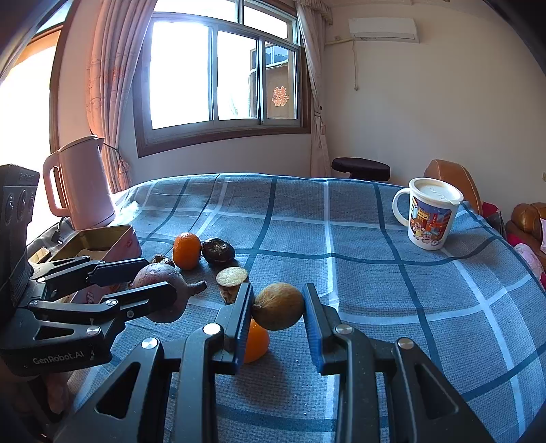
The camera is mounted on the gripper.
### With the origin at the orange located at (186, 249) and x increasing to the left in the image, is the small brown round fruit located at (279, 305)'s x coordinate positive or negative?
negative

### If the small brown round fruit located at (279, 305) and the orange located at (186, 249) were swept rightward together in the camera's view, which of the orange located at (186, 249) or the small brown round fruit located at (279, 305) would be at the back, liable to be bumped from behind?
the orange

### A shout from the camera bounces off each object. Which of the orange located at (186, 249) or the small brown round fruit located at (279, 305) sends its echo back slower?
the orange

### If a flash went off at the camera, which object would its light reach last, the orange located at (186, 249) or the small brown round fruit located at (279, 305)?
the orange

